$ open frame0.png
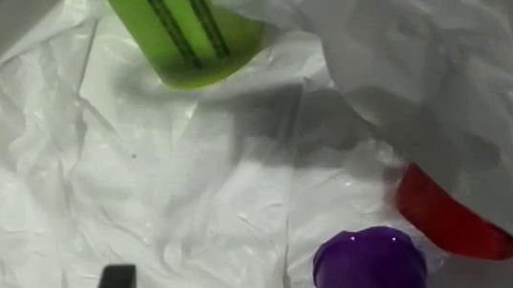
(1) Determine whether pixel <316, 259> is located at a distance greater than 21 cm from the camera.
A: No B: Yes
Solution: B
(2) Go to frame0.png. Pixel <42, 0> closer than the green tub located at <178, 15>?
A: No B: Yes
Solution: A
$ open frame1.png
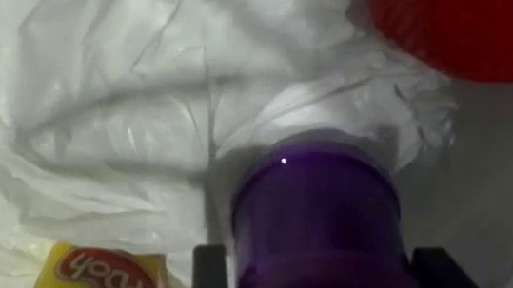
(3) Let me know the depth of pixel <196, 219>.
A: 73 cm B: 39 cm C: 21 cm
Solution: C
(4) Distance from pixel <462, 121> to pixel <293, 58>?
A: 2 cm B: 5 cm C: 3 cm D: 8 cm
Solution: B
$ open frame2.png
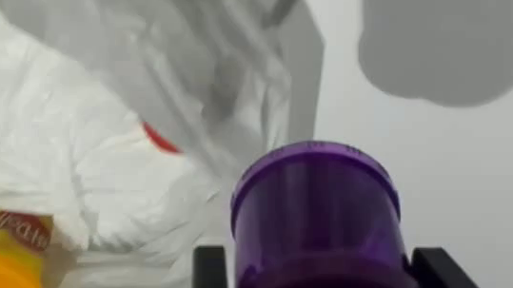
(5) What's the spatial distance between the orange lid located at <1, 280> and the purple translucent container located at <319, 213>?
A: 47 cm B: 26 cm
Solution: B
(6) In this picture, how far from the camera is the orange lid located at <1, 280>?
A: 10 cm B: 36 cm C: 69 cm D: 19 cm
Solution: B
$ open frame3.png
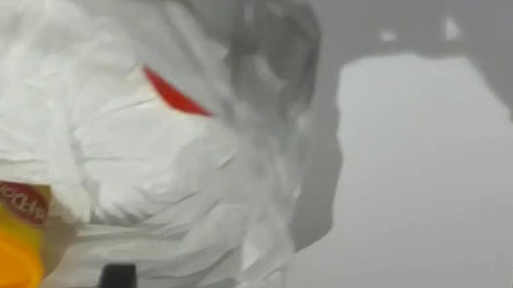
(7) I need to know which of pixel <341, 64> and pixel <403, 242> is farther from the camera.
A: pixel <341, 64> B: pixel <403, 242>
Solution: B
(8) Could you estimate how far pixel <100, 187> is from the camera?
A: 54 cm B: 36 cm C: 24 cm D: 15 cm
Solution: B
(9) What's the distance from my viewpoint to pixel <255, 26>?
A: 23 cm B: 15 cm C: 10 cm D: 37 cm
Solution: A
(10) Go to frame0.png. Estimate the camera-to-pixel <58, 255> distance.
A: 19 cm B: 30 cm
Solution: B
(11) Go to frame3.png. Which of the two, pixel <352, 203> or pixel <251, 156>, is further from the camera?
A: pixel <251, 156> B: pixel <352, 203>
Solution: B
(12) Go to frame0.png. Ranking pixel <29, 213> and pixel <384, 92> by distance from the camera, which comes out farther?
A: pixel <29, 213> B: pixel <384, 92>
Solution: A
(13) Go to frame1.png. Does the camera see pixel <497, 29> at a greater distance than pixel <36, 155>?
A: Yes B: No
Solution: B
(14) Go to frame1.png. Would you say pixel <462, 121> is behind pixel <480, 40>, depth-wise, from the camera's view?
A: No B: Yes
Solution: B
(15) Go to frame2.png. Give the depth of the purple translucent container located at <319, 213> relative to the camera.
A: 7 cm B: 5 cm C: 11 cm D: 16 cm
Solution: D
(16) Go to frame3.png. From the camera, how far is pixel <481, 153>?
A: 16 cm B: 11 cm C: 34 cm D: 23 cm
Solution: C
